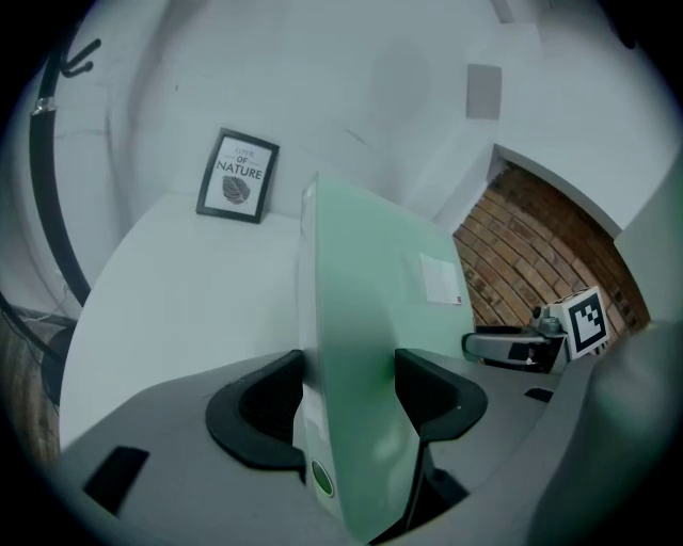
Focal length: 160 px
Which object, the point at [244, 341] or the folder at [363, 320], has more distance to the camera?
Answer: The point at [244, 341]
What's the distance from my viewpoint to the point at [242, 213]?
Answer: 33.1 centimetres
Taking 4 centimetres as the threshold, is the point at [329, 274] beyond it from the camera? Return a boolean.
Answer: True
